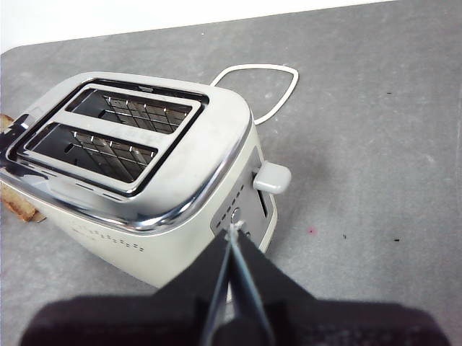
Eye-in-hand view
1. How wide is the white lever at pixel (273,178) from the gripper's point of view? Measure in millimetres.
28 mm
